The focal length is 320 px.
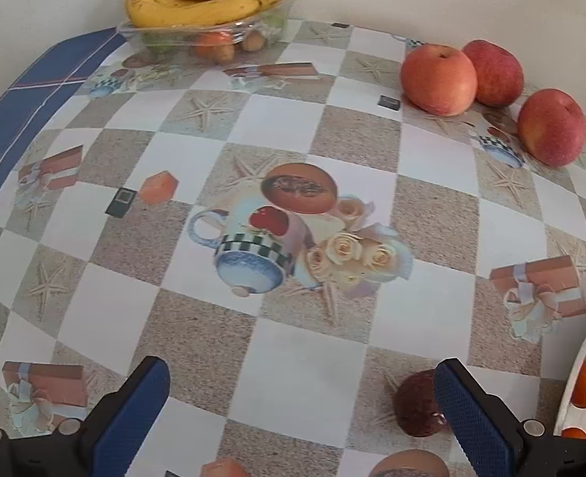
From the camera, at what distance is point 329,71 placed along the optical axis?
0.941ft

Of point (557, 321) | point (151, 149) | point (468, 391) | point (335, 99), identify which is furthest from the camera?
point (335, 99)

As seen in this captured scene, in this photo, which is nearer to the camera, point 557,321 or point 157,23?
point 557,321

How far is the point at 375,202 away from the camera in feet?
0.687

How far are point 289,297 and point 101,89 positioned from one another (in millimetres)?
322

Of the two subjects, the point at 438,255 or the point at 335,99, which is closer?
the point at 438,255

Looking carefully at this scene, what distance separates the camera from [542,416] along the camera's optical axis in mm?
139

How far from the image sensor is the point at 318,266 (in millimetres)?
191

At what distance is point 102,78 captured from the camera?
0.999 feet

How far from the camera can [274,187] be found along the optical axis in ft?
0.710

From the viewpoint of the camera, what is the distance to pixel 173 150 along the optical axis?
23.4 cm

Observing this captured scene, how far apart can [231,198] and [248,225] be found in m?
0.025

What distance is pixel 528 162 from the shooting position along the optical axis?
235 millimetres

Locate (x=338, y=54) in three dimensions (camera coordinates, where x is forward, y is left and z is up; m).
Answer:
(0.305, -0.049, 0.202)

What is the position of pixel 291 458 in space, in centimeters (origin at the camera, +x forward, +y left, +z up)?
(13.9, 0.1, -11.5)

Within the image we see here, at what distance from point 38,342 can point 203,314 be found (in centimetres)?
13.3

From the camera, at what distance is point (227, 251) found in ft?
0.642

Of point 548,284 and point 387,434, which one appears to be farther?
point 548,284

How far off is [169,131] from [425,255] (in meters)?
0.221

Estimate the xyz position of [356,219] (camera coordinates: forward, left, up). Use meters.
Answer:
(0.205, -0.042, 0.013)

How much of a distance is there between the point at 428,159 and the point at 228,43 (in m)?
0.215

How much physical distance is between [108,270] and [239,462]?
147 millimetres

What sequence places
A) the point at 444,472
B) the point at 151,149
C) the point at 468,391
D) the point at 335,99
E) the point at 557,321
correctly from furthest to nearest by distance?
the point at 335,99, the point at 151,149, the point at 557,321, the point at 444,472, the point at 468,391
